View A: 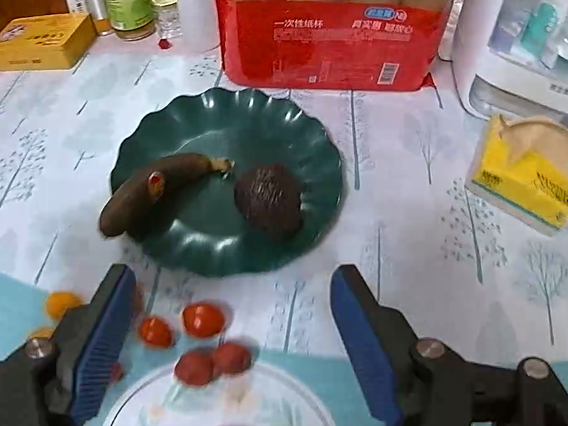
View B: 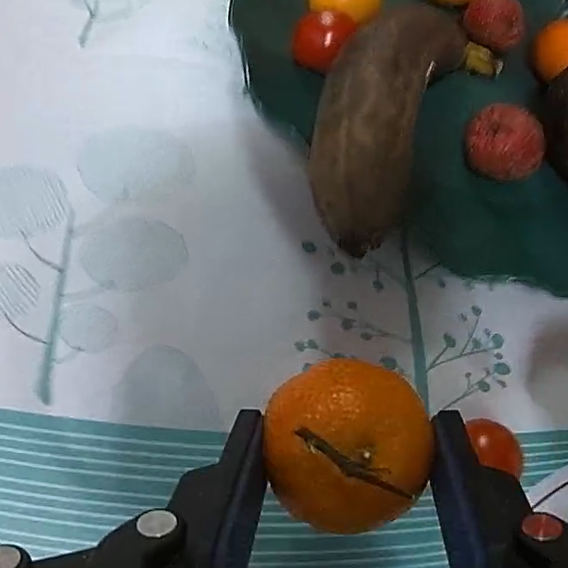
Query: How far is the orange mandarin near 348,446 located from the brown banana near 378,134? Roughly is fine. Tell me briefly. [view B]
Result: Approximately 3 in.
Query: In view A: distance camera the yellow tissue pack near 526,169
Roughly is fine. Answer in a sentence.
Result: It's roughly 13 in from the lens.
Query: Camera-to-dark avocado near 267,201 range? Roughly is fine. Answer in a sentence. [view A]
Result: Its depth is about 13 in.
